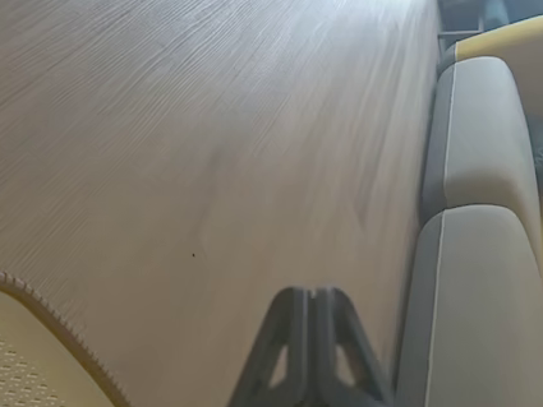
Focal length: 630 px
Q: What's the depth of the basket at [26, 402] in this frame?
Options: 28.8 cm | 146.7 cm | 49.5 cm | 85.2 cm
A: 49.5 cm
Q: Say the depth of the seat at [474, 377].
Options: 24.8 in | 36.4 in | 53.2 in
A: 53.2 in
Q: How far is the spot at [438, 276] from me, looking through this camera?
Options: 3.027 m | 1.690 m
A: 1.690 m
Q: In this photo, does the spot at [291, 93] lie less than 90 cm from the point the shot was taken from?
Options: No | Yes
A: No
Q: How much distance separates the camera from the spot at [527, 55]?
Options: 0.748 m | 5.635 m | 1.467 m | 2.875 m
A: 2.875 m
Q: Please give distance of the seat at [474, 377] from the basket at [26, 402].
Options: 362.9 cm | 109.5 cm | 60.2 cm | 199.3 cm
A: 109.5 cm
